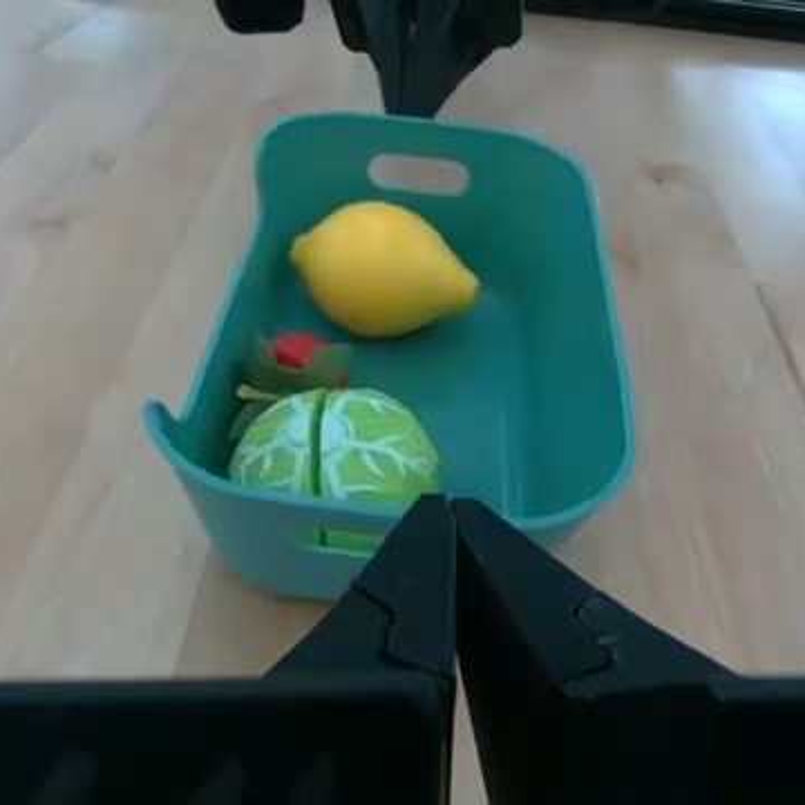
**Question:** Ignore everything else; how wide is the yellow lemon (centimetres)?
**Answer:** Around 4.6cm, I'd say.

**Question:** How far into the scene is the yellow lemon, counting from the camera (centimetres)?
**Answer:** That's 22.7cm.

